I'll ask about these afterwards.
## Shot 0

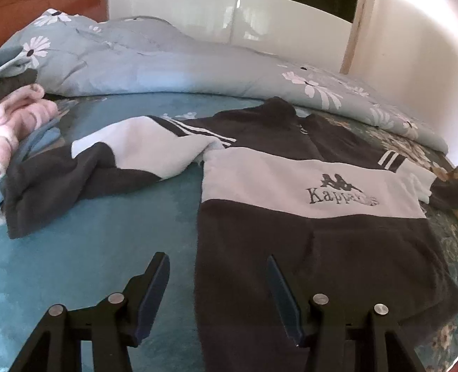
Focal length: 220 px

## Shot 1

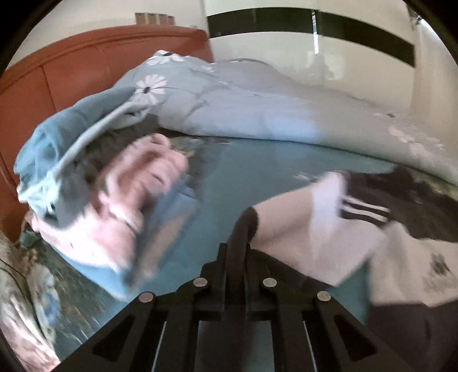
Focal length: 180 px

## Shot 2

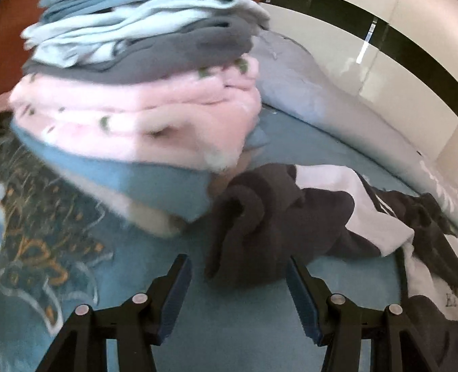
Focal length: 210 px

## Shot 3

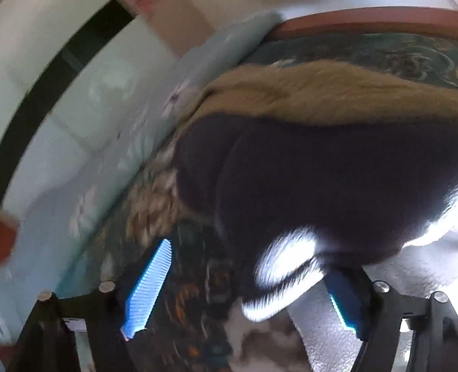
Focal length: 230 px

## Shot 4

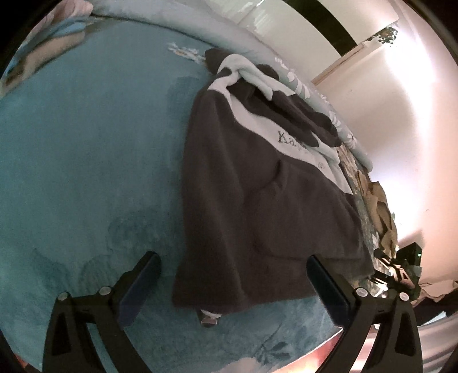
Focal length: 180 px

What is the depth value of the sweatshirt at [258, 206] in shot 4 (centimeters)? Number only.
15.6
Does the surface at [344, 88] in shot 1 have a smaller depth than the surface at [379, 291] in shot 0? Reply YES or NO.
NO
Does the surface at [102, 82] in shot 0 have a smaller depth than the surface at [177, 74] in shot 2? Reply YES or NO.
NO
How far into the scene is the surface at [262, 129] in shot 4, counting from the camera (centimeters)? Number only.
23.0
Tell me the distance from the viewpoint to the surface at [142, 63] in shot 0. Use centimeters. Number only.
56.1
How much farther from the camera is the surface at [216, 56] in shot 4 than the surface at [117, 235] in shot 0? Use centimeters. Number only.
4.1
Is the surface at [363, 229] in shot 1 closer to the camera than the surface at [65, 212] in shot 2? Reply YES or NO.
NO
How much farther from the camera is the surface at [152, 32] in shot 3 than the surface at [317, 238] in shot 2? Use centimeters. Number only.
128.9
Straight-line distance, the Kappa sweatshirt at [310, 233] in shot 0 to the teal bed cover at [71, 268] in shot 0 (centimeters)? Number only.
25.7
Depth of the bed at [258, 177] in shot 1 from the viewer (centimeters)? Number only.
33.2
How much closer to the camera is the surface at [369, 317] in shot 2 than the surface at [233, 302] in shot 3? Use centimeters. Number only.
14.8
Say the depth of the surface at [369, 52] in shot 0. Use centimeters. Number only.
232.4
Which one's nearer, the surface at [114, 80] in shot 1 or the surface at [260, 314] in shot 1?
surface at [260, 314] in shot 1
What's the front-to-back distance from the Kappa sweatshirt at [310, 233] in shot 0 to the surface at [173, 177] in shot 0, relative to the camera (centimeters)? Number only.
6.3
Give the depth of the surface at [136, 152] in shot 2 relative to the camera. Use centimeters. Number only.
14.1
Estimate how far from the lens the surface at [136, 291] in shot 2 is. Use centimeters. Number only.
12.2
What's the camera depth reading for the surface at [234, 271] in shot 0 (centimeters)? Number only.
17.7
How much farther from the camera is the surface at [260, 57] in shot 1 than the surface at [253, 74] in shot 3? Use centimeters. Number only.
101.7
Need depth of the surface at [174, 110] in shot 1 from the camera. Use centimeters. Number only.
50.7
